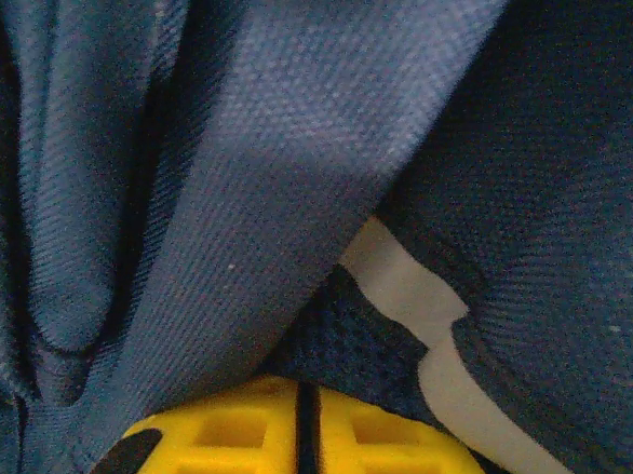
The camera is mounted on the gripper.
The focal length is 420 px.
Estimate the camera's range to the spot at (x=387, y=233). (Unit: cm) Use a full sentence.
The distance from the camera to the spot at (x=387, y=233) is 6.5 centimetres.
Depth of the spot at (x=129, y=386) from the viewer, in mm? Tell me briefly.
The spot at (x=129, y=386) is at a depth of 69 millimetres.
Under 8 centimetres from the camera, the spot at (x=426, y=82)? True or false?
True
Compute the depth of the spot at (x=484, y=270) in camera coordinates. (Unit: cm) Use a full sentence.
The camera is separated from the spot at (x=484, y=270) by 5.8 centimetres.
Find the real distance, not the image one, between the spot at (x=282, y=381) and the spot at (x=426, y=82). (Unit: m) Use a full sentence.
The vector from the spot at (x=282, y=381) to the spot at (x=426, y=82) has a length of 0.058 metres.
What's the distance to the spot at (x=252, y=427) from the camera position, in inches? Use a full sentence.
Looking through the camera, the spot at (x=252, y=427) is about 2.8 inches away.
